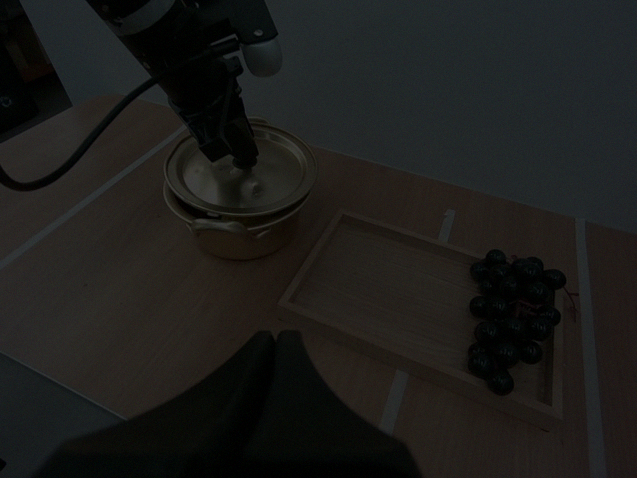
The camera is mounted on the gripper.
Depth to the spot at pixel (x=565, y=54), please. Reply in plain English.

Maybe 40.4 centimeters.

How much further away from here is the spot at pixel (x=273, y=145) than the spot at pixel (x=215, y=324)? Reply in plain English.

By about 8.0 centimeters.

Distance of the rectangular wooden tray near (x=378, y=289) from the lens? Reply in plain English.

Its depth is about 41.3 centimeters.

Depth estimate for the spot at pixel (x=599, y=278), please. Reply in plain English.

It's 44.5 centimeters away.

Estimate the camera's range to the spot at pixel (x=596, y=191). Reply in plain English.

Maybe 48.4 centimeters.

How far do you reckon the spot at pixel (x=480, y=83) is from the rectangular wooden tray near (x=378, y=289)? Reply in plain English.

Just about 27.4 centimeters.

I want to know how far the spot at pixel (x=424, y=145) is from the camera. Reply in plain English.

About 53.9 centimeters.

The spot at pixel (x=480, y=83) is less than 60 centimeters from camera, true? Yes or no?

Yes.

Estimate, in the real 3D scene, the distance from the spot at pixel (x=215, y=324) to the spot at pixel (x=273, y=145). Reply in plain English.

Estimated: 22.0 centimeters.

